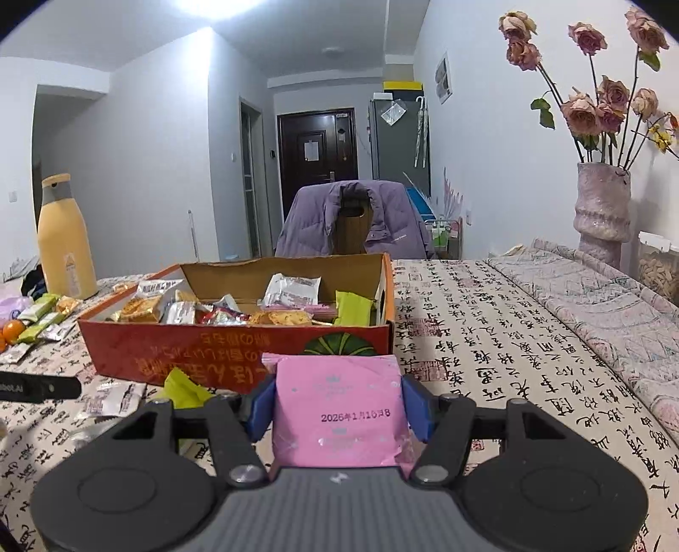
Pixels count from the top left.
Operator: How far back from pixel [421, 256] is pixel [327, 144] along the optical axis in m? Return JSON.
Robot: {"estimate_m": 3.12}
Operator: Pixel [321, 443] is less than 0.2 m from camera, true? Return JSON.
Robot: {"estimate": true}
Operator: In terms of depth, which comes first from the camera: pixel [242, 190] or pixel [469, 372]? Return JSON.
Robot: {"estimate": "pixel [469, 372]"}
